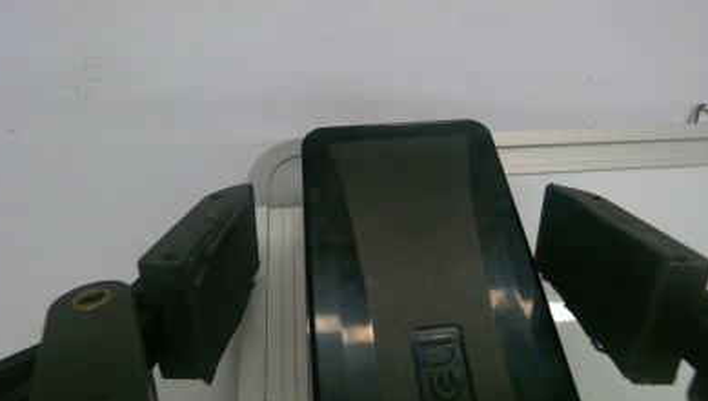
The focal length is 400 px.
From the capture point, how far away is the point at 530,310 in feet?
0.261

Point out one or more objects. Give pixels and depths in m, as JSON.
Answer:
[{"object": "black rectangular felt-topped eraser", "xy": [417, 276], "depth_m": 0.082}]

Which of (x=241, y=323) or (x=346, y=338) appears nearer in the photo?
(x=346, y=338)

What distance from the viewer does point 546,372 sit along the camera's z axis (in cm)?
7.4

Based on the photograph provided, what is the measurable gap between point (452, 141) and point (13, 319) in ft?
0.430

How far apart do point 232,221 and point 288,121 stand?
7.9cm

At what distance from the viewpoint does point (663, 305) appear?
0.201 ft

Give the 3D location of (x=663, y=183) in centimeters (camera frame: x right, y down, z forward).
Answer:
(10.4, -0.6, 13.1)

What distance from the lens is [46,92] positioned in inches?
6.06

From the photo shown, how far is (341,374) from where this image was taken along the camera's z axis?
0.073m

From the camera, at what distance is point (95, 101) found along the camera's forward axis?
152 mm

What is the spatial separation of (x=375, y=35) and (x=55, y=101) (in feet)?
0.434

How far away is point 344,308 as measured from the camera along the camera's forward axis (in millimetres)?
78

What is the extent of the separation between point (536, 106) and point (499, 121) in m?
0.019

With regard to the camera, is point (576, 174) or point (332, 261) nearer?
point (332, 261)

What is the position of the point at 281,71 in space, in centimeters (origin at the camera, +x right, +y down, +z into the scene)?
(-3.0, -5.3, 16.4)

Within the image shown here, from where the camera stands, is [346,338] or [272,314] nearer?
[346,338]

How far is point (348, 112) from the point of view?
0.155 meters
